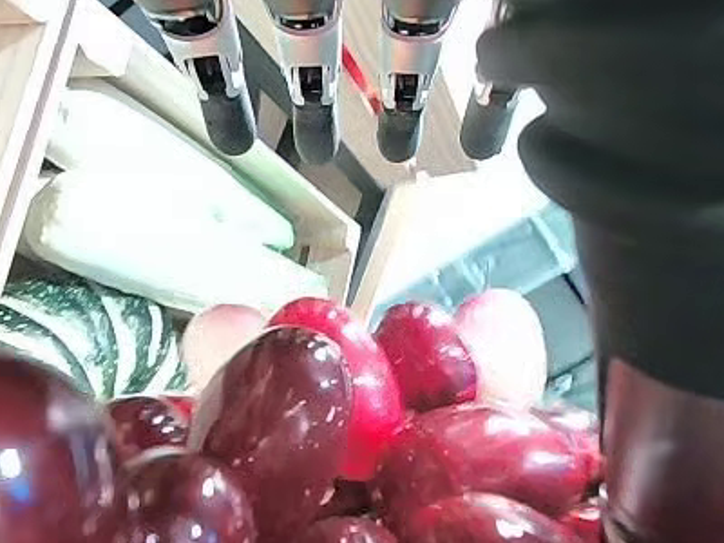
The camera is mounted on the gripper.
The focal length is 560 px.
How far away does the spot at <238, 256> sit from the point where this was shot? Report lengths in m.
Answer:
0.508 m
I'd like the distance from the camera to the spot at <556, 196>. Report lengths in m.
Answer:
0.065 m
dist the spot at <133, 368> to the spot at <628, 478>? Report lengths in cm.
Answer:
38.6 cm
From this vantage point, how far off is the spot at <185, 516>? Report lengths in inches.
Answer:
2.7 in
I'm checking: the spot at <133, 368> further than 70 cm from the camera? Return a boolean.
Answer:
False
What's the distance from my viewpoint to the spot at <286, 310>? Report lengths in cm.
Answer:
11.9 cm
